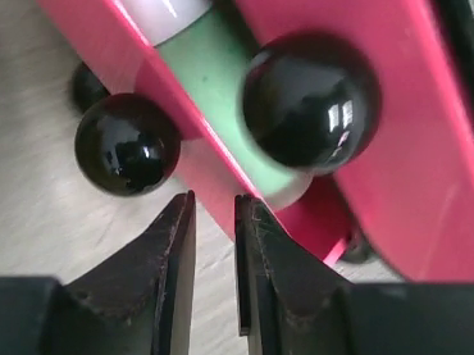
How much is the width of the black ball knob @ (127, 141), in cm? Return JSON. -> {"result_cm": 3.0}
